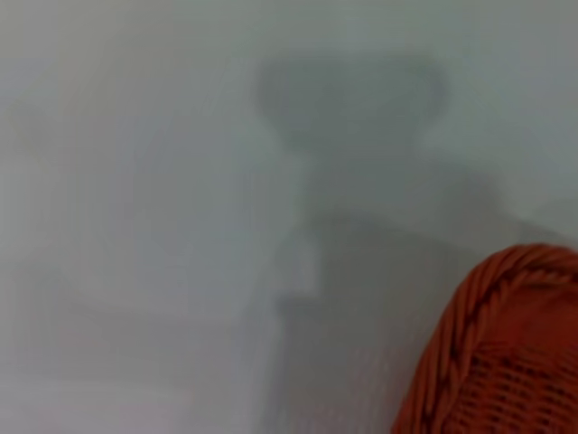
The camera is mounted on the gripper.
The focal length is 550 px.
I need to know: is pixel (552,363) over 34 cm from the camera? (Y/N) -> N
